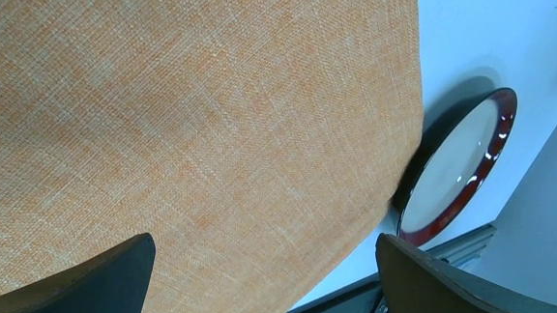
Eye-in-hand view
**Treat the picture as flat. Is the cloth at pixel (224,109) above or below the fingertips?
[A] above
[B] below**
A

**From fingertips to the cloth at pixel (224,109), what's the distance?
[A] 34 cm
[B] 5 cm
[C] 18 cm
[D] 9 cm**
D

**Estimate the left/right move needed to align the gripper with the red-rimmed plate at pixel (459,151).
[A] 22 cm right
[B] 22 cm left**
A

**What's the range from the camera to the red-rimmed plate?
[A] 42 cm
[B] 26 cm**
A

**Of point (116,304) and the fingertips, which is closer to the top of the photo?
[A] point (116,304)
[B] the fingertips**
B

